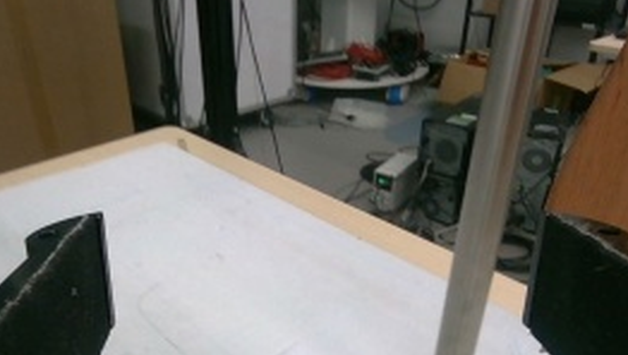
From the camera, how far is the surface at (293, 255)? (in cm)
Approximately 52.1 centimeters.
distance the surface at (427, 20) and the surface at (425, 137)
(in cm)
~192.7 centimeters
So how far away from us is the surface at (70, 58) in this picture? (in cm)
190.4 centimeters.
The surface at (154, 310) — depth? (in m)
About 0.438 meters.
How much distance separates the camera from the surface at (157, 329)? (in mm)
About 415 millimeters.
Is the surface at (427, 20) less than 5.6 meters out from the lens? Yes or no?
Yes.
